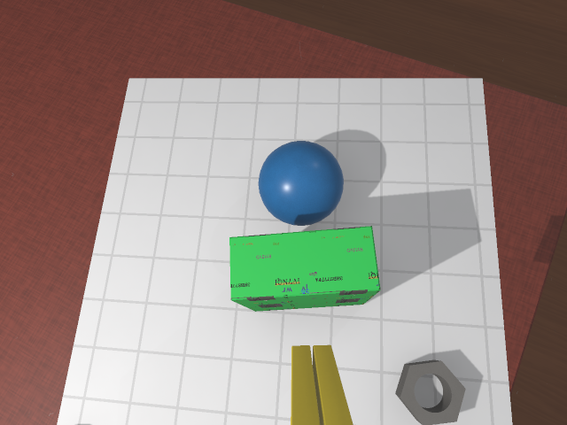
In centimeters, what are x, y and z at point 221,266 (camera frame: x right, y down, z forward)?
(-5.2, 4.6, 34.1)

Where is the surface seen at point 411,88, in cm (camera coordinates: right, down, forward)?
(11.7, -11.3, 37.6)

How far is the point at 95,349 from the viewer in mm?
329

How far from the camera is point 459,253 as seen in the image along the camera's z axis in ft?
1.08

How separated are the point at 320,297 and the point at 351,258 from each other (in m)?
0.04

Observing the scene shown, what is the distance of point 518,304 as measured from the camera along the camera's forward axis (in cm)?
31.3

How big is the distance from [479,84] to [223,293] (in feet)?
0.96

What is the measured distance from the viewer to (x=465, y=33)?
1277 mm

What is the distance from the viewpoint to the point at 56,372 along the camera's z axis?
326 millimetres

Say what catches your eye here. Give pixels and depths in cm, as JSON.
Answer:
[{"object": "box", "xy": [304, 269], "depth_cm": 23.7}, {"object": "ball", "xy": [300, 182], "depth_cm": 28.8}, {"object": "nut", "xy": [448, 397], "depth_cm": 28.5}]

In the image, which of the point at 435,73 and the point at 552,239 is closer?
the point at 552,239

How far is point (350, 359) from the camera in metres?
0.31

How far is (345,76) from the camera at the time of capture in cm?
38.6

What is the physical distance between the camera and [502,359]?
303 millimetres

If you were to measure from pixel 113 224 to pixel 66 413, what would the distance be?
6.08 inches

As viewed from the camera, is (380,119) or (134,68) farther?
(134,68)

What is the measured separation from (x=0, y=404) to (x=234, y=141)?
0.29 metres
